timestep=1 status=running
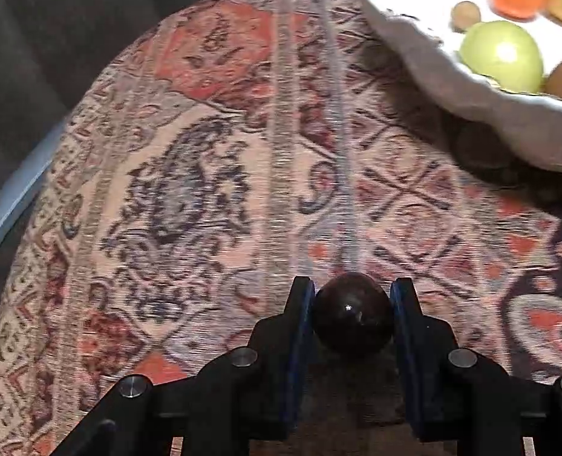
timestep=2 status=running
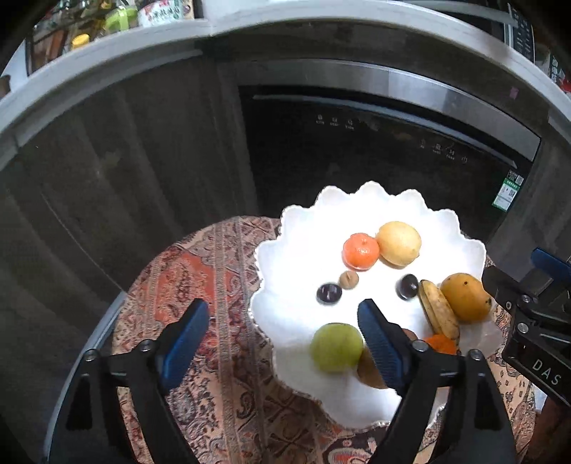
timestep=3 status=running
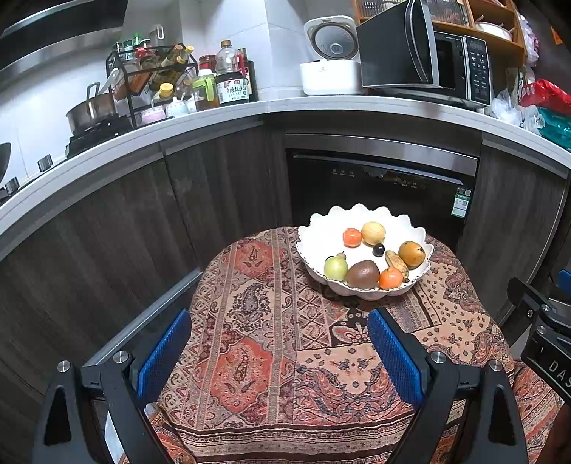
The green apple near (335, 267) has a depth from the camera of 425 millimetres.
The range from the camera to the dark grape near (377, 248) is 490 millimetres.
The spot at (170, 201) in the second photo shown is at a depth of 387 millimetres.
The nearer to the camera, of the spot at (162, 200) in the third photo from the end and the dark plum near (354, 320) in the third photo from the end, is the dark plum near (354, 320) in the third photo from the end.
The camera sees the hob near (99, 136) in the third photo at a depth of 445 millimetres.
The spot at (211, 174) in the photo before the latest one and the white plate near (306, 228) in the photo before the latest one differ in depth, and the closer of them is the white plate near (306, 228) in the photo before the latest one.
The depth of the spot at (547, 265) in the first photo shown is 131 millimetres.
